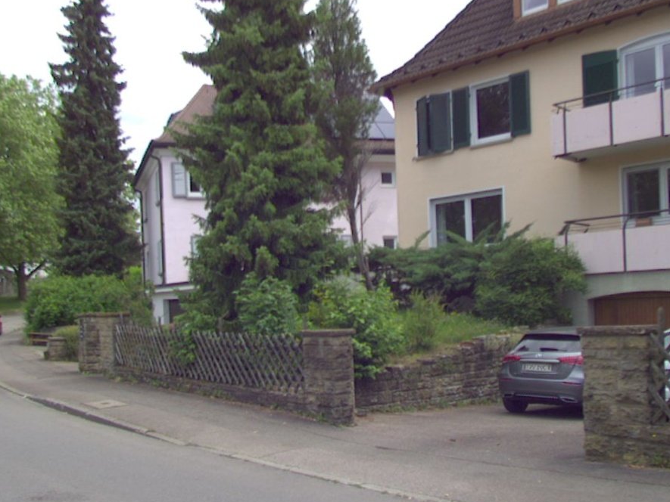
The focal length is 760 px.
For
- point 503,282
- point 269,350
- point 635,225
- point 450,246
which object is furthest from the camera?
point 450,246

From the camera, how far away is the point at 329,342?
10045 mm

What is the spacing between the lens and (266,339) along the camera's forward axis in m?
11.2

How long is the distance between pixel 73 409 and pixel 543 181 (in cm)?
1274

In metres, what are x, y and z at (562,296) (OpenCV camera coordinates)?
(5.11, 1.02, 17.19)

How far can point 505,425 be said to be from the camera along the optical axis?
1048cm

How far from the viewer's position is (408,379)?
12.5m

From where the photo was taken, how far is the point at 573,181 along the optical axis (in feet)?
61.4

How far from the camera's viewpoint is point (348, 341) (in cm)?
1023

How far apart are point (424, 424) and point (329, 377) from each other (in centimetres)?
150

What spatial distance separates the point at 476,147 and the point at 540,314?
6.09 meters

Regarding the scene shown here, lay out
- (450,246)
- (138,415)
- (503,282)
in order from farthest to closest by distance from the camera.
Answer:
1. (450,246)
2. (503,282)
3. (138,415)

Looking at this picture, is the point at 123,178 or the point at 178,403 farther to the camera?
the point at 123,178

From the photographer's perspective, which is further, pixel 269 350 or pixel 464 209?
pixel 464 209

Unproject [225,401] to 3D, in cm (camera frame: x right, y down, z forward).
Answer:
(-173, 231, 1174)

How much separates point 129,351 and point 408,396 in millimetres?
5844

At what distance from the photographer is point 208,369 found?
12.4m

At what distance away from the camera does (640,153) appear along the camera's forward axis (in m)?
17.7

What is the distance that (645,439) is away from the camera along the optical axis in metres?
6.96

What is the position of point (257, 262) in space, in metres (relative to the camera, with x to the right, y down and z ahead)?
(-1.32, 0.20, 12.81)

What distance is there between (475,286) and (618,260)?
322 centimetres

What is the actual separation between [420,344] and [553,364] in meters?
2.72

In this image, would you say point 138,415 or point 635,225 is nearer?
point 138,415
